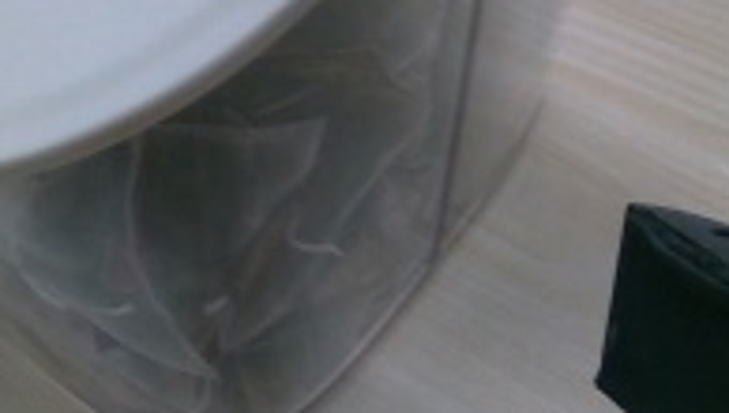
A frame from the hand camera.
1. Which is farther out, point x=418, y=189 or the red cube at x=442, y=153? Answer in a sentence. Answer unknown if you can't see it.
unknown
2. Measure the straight-line distance from the container wall at x=276, y=257 to point x=155, y=61. [cm] Tell me briefly. Answer unknown if you can't see it.
5.0cm
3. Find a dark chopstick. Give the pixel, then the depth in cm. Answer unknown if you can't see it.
unknown
